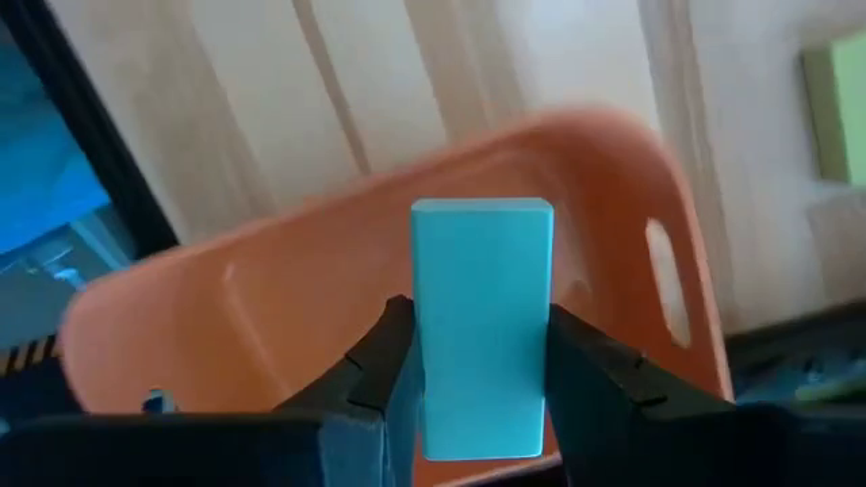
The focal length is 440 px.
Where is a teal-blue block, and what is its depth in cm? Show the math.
Pixel: (482, 238)
Edge pixels: (420, 329), (545, 329)
Size in pixels = 545 - 420 = 125 px
True size ≈ 2.6 cm
Distance = focal length * true size / size in pixels = 440 * 2.6 / 125 = 9.2 cm
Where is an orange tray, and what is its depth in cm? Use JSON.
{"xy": [226, 319], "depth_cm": 22.0}
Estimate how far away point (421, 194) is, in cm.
20.1
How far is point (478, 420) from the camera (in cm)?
10.0
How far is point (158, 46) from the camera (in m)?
0.185
